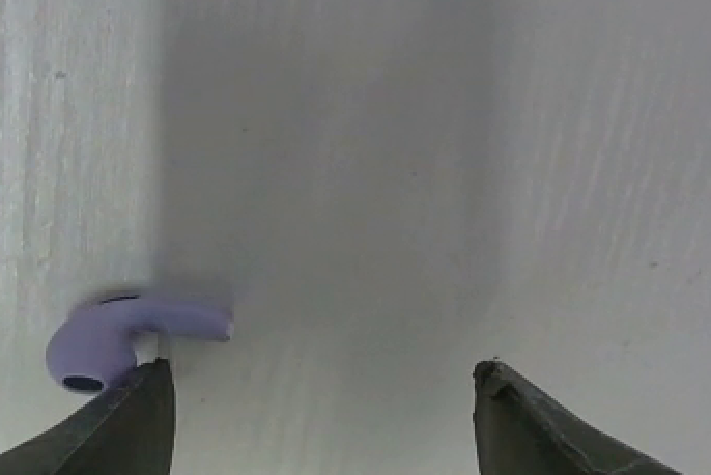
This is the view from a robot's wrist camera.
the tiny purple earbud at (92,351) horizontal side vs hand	left
